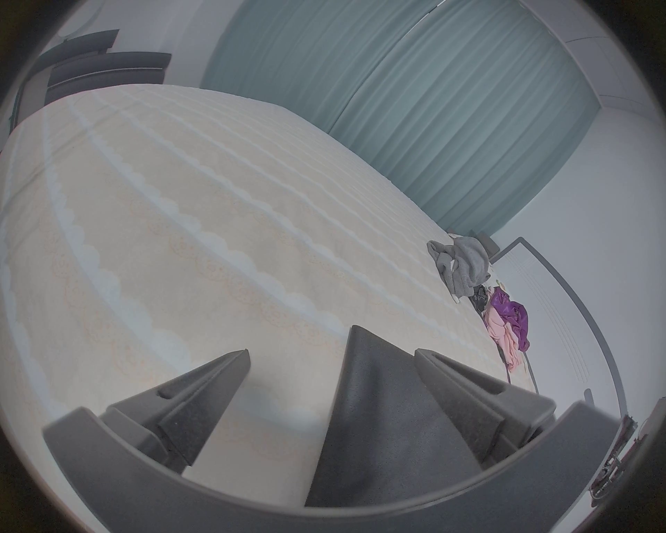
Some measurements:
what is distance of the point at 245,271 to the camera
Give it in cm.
12.9
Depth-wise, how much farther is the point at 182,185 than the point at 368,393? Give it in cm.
2.8
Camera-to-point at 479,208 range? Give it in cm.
126.8
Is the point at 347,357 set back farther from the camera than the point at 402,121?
no
